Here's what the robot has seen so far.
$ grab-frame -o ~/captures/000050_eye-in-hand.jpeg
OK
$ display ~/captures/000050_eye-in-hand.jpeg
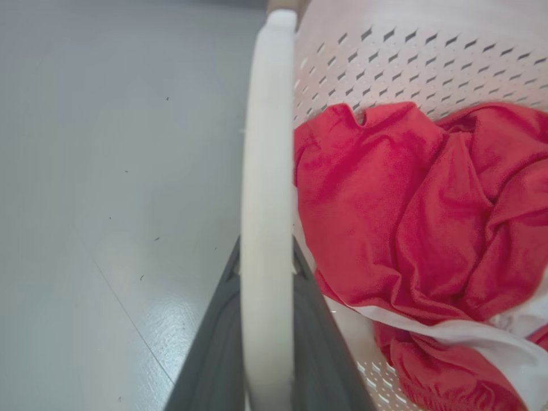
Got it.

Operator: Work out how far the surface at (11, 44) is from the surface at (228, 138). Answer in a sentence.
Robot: The real-world distance between the surface at (11, 44) and the surface at (228, 138) is approximately 0.172 m.
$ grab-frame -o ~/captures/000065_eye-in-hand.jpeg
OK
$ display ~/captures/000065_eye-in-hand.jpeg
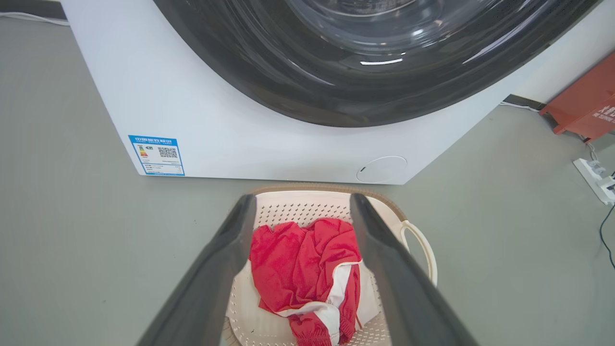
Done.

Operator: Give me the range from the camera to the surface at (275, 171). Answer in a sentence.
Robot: The surface at (275, 171) sits 0.476 m from the camera.
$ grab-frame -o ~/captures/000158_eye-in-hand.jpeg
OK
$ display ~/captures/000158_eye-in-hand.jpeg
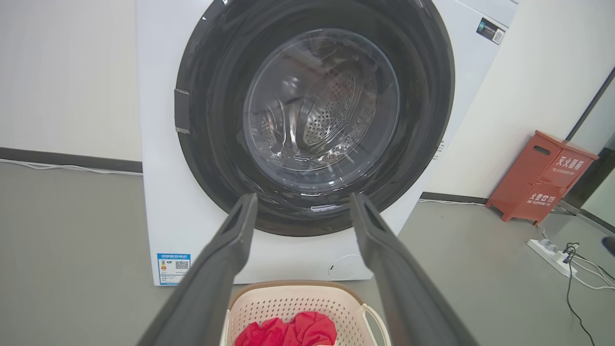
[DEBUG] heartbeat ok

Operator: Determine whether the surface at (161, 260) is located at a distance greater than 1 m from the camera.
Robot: no
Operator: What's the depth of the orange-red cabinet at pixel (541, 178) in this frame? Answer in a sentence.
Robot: The estimated depth of the orange-red cabinet at pixel (541, 178) from the camera is 1.416 m.
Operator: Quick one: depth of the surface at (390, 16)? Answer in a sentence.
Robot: In camera coordinates, the surface at (390, 16) has a depth of 0.377 m.
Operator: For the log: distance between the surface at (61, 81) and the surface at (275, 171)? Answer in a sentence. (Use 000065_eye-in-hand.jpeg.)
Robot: Measured in 3D, the distance from the surface at (61, 81) to the surface at (275, 171) is 0.558 m.
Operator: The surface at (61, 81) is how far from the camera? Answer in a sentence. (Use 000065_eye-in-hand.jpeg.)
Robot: Relative to the camera, the surface at (61, 81) sits at a depth of 0.527 m.
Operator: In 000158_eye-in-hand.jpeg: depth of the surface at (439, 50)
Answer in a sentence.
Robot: In camera coordinates, the surface at (439, 50) has a depth of 0.409 m.
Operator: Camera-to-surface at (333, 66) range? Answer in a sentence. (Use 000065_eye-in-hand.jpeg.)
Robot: The estimated depth of the surface at (333, 66) from the camera is 0.301 m.
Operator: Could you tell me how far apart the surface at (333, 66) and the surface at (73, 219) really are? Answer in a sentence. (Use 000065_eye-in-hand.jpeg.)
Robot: A straight line from the surface at (333, 66) to the surface at (73, 219) would be 0.493 m long.
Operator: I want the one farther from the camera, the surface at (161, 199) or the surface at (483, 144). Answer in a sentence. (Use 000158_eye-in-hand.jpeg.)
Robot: Out of the surface at (161, 199) and the surface at (483, 144), the one further from the camera is the surface at (483, 144).
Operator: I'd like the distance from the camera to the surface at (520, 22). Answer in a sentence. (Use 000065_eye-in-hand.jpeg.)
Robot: The surface at (520, 22) sits 0.272 m from the camera.
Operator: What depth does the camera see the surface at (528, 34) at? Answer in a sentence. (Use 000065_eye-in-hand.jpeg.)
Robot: The z-distance from the camera to the surface at (528, 34) is 0.279 m.
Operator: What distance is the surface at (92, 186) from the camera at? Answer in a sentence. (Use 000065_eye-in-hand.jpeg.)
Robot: The distance between the lens and the surface at (92, 186) is 0.429 m.
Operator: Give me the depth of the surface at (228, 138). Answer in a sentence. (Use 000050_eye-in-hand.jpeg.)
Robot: The distance between the camera and the surface at (228, 138) comes out to 0.227 m.
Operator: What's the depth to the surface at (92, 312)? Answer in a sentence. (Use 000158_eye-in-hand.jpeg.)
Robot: The range from the camera to the surface at (92, 312) is 0.498 m.
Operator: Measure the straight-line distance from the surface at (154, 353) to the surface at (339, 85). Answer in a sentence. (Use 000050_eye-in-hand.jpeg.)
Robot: Measured point to point, the surface at (154, 353) and the surface at (339, 85) are 0.230 m apart.
